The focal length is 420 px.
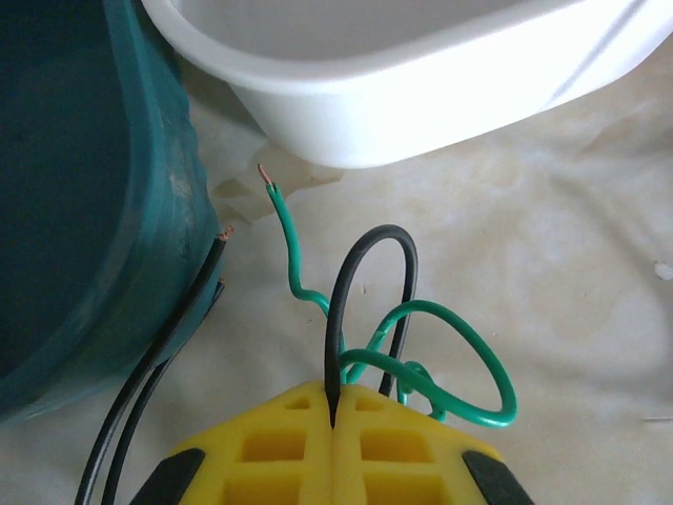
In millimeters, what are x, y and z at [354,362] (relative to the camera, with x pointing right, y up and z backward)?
(6, -25, -98)

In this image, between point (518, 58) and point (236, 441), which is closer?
point (236, 441)

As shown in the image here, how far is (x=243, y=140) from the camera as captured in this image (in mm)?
155

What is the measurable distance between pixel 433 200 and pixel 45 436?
15.1 cm

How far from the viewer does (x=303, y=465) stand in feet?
0.199

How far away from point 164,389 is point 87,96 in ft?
0.405

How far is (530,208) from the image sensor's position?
131 mm

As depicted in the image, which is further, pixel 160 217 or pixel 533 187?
pixel 533 187

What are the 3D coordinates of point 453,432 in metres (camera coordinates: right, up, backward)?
(0.021, -0.030, -0.070)

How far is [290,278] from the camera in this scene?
13.4 centimetres

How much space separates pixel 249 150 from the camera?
0.153m

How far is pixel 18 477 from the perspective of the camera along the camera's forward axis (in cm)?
13.4

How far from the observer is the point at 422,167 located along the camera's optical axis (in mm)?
141

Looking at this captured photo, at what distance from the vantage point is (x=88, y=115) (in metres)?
0.166

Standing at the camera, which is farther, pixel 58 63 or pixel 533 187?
pixel 58 63

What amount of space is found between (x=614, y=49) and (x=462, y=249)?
68mm

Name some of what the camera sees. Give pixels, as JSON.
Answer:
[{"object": "black cable", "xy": [373, 234]}, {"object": "curly green cable", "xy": [292, 250]}]

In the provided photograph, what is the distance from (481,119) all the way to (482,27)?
0.048m
